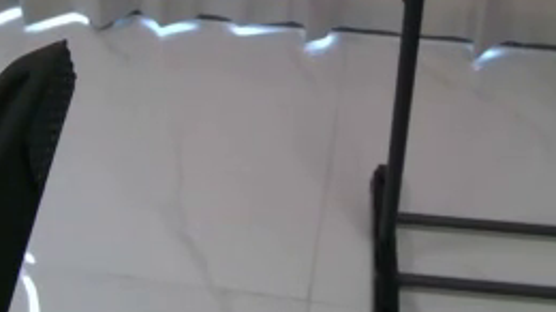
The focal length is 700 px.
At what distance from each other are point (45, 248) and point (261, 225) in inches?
14.03

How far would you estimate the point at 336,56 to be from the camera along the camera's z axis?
5.411 feet

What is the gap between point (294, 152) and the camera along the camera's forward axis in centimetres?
137.6

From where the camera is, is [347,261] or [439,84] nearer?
[347,261]

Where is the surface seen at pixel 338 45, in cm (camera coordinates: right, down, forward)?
(15.1, -26.9, 167.6)

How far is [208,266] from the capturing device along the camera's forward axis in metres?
1.14

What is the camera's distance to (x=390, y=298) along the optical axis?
40.78 inches

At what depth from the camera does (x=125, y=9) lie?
175.2 cm

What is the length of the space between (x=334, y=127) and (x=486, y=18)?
49.9cm

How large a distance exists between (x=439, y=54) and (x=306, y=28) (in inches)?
13.07

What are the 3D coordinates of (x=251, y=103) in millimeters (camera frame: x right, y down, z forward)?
(-55, -115, 1507)

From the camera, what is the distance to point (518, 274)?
1137 millimetres

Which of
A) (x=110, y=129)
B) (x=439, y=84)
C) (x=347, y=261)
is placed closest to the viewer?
(x=347, y=261)

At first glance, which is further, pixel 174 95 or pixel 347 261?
pixel 174 95

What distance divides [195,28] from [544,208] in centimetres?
92.5

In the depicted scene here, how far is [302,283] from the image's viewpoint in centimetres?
111.4

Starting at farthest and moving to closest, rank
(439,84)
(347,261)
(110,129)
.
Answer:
(439,84) > (110,129) > (347,261)

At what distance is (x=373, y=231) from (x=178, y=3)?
851 mm

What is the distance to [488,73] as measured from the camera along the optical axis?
5.360ft

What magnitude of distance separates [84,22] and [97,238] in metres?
0.77

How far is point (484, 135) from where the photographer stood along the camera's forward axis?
144.2 cm

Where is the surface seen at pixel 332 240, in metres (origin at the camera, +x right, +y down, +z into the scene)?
(0.093, 0.140, 1.192)
